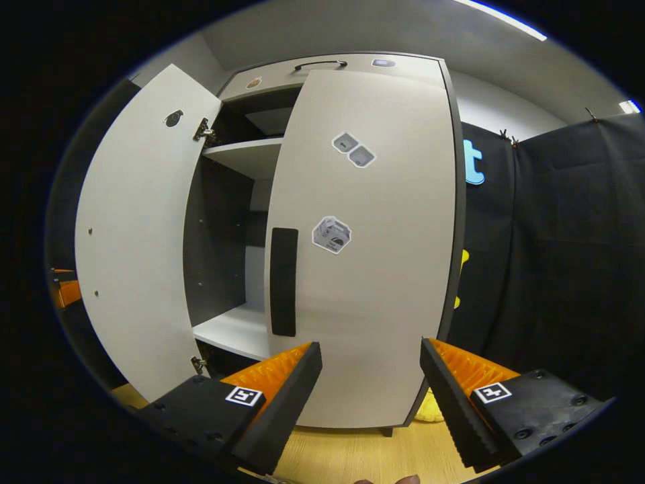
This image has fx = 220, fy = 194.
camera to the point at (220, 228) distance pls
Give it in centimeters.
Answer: 52.1
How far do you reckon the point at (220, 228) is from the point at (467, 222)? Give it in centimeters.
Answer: 96.2
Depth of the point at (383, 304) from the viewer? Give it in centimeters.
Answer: 25.5
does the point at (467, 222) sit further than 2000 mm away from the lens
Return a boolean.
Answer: False
